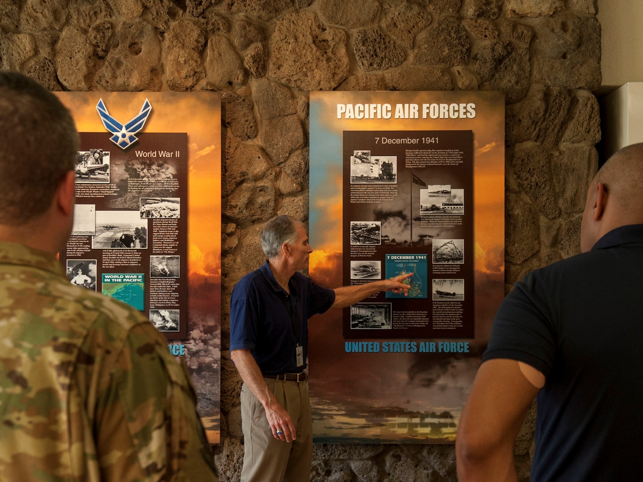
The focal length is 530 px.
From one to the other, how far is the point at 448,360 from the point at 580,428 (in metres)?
2.24

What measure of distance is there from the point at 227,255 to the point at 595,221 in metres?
2.46

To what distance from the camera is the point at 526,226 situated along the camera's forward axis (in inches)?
136

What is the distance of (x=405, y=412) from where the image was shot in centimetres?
338

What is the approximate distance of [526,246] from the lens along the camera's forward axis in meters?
3.45

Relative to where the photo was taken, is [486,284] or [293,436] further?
[486,284]

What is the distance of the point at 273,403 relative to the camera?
8.73 ft

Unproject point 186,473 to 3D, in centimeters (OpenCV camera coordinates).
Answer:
(-22, 38, 87)

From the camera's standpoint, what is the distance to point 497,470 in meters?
1.21

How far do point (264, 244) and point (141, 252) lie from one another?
2.99 feet

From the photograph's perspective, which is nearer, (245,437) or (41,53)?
(245,437)

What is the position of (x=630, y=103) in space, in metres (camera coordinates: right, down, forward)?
(1.94, -0.87, 3.37)

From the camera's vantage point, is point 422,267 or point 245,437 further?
point 422,267

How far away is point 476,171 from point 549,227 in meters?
0.61

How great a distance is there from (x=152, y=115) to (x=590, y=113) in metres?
2.84

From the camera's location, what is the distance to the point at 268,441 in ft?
9.04

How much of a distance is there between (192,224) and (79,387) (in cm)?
265

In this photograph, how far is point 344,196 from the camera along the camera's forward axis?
11.2ft

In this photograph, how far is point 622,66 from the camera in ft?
11.5

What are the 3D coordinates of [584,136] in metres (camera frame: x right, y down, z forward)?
(1.71, -0.68, 3.48)

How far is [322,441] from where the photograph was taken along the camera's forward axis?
336 centimetres
